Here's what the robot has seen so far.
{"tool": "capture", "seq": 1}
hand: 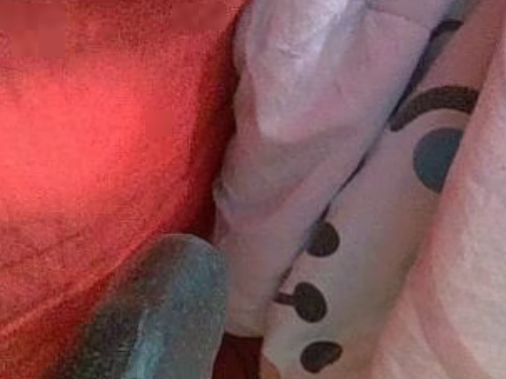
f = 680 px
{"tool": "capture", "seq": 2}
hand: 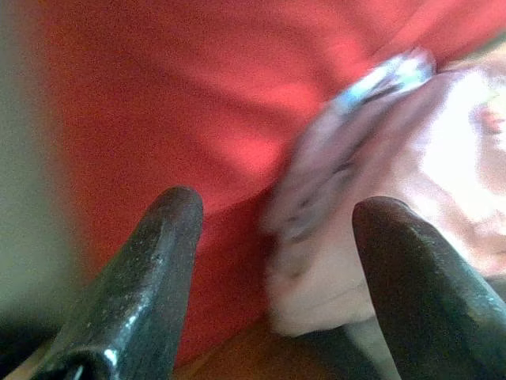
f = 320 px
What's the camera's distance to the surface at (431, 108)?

Around 29.8 centimeters.

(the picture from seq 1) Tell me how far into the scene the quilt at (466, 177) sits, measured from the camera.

20.4 centimeters, roughly.

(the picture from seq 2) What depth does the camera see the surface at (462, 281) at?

6.0 centimeters.

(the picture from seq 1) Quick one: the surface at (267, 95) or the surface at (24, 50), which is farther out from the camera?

The surface at (267, 95) is farther.

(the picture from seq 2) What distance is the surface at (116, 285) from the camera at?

5.9 centimeters.

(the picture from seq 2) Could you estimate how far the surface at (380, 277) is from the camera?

Maybe 8.4 centimeters.

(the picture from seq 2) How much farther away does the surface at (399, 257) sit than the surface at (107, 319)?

2.0 centimeters more distance.

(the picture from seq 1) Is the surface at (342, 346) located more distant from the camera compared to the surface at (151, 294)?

yes

